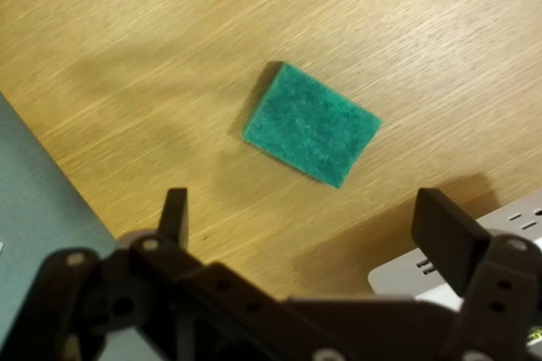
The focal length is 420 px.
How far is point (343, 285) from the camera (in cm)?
36.2
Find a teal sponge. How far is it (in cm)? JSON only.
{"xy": [310, 127], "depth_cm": 30.0}
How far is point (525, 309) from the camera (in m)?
0.08
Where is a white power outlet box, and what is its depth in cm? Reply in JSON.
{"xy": [541, 217], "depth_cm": 27.8}
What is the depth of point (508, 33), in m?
0.30
